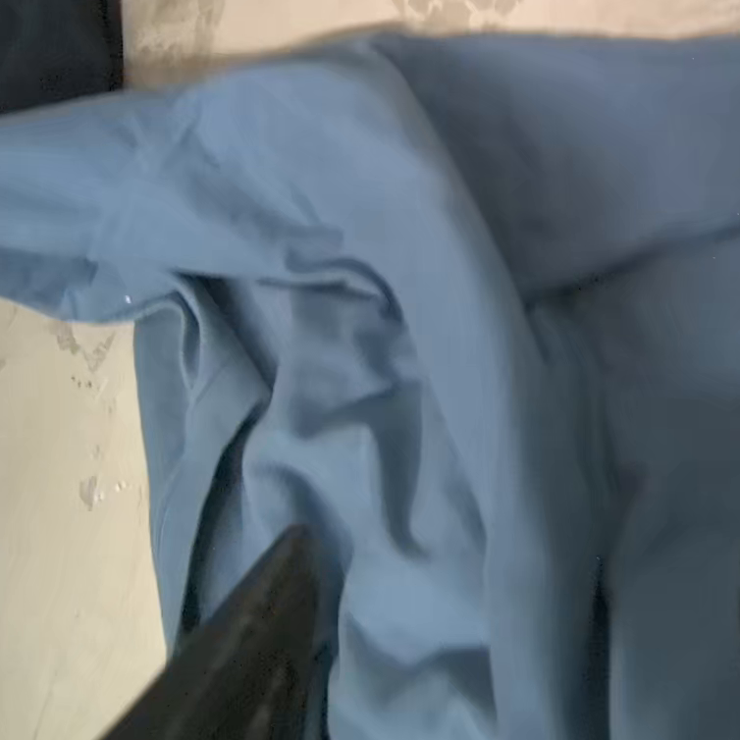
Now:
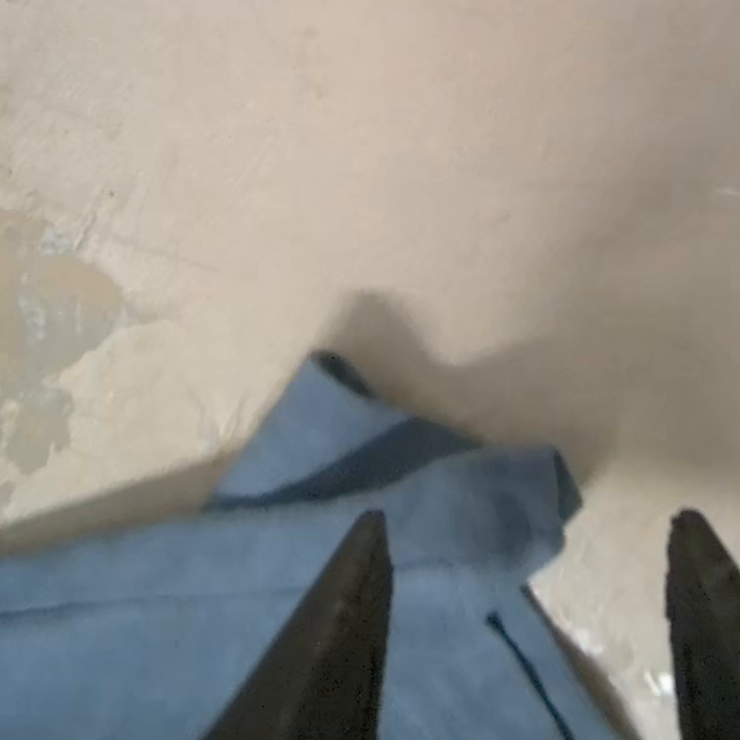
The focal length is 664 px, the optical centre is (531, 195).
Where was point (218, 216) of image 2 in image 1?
out of view
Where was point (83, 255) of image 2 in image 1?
out of view
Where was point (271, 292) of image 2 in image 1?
out of view
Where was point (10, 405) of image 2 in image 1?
out of view
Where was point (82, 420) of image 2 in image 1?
out of view
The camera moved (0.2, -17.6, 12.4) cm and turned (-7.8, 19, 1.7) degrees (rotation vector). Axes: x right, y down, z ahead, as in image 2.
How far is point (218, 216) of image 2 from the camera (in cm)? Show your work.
Same point in image 1: out of view, so can't triangulate
Depth by eye ≈ 14.8 cm
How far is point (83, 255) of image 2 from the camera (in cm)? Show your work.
Same point in image 1: out of view, so can't triangulate
Depth by eye ≈ 15.3 cm
